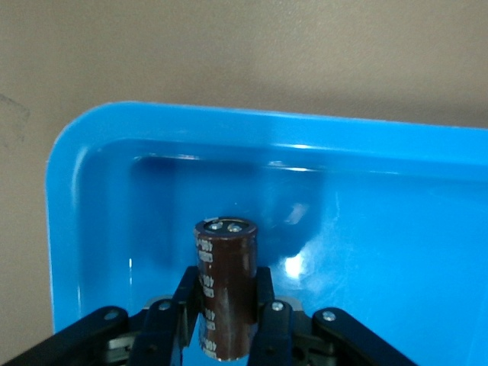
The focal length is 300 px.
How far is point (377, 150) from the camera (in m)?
0.117
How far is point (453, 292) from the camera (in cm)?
16.3
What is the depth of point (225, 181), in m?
0.148
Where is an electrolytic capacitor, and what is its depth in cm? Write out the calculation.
Location: (225, 286)
Edge pixels: (202, 288), (255, 288)
Span in the image = 255 - 202 = 53 px
Real span: about 2.4 cm
Depth = focal length * real span / span in the image = 300 * 2.4 / 53 = 13.6 cm
